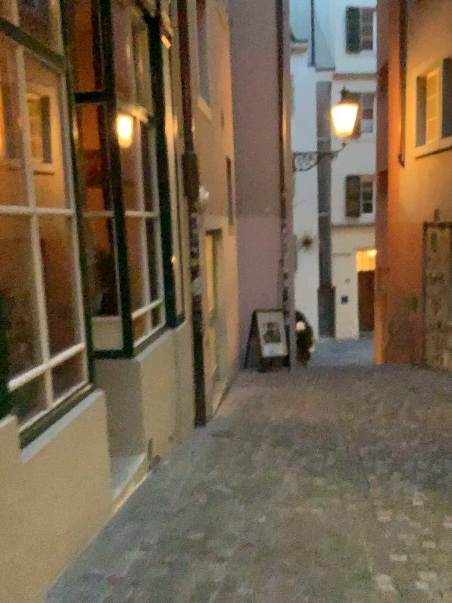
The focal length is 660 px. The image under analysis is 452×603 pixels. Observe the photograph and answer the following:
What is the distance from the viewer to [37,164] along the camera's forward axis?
142 inches

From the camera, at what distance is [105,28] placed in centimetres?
448

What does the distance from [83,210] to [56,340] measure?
981 mm

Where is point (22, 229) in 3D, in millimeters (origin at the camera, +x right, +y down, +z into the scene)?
(-1008, -356, 3329)

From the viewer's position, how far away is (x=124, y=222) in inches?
187

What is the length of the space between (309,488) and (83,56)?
3122mm

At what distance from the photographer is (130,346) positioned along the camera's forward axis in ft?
16.1

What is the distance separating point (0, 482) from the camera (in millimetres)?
2442

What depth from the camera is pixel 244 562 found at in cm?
319

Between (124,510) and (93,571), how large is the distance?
0.88 metres

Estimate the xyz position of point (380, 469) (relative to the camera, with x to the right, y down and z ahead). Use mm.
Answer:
(1133, 1238, 4784)

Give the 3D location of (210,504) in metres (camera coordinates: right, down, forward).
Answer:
(-0.10, 1.26, 4.08)

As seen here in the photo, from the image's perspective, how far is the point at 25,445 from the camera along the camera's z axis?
274 cm

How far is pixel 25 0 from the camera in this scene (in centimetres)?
353

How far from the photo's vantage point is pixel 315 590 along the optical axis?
2.89m
